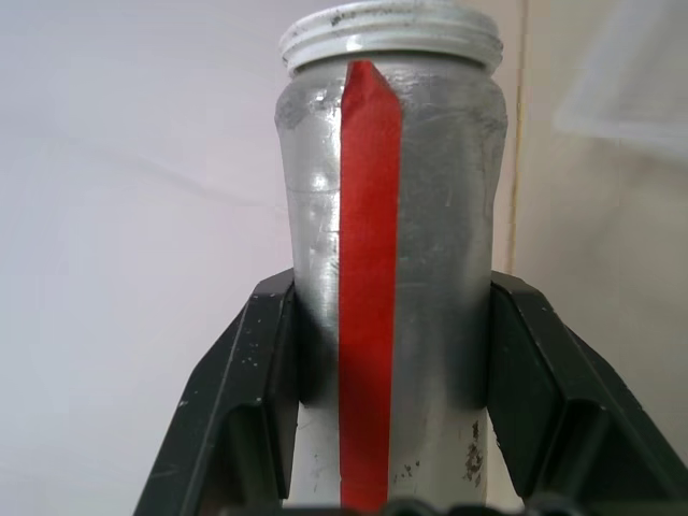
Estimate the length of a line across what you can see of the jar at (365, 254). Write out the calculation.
Real size ≈ 3.6 cm
Endpoints: (293, 257), (490, 251)
Apparent size = √((490 - 293)² + (257 - 251)²) = 197 px
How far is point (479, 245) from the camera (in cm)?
7.5
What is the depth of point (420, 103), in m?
0.066
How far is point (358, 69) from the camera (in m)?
0.065
